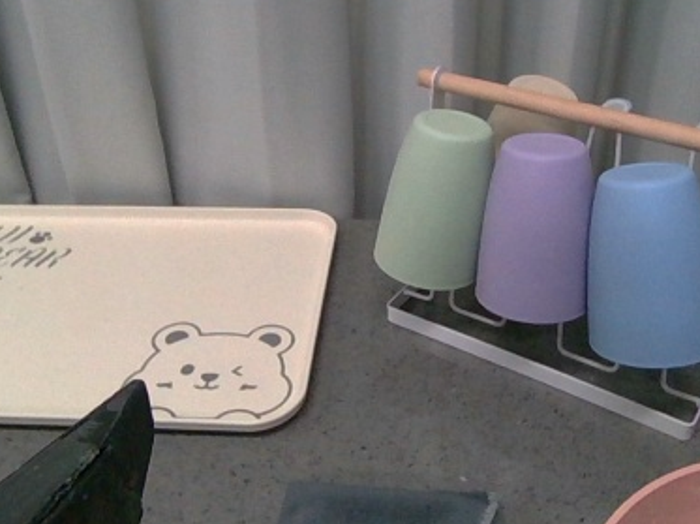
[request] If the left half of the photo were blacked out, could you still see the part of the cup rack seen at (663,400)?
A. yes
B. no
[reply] A. yes
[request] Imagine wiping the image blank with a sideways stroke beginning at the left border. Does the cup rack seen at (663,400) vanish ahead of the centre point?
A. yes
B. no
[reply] B. no
